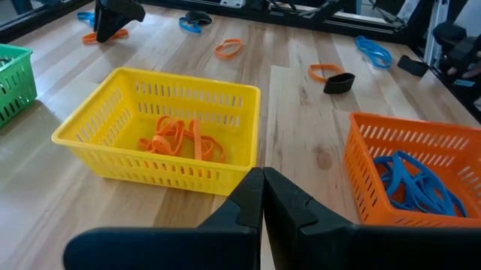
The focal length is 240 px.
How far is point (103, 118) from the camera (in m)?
0.228
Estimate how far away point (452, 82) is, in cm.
43.4
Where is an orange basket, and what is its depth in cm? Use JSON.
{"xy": [443, 145], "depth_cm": 25.5}
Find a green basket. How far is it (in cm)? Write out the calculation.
Location: (17, 82)
Opposite edges: (18, 47), (18, 112)
Apparent size = 112 − 47 = 65 px
Actual size ≈ 6.9 cm
Depth = focal length × actual size ÷ apparent size = 240 × 6.9 ÷ 65 = 25.5 cm
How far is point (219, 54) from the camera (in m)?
0.415
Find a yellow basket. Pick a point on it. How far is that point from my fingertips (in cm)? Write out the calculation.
Where the fingertips would meet: pixel (264, 179), depth ≈ 11.0 cm
Yellow basket: pixel (139, 94), depth ≈ 26.5 cm
Forward = object depth − fingertip depth = 26.5 − 11.0 = 15.5 cm
Right of the fingertips ≈ -12.2 cm
Down from the fingertips ≈ -6.5 cm
Straight-line distance = √(forward² + right² + down²) = √(15.5² + (-12.2)² + (-6.5)²) = 20.8 cm
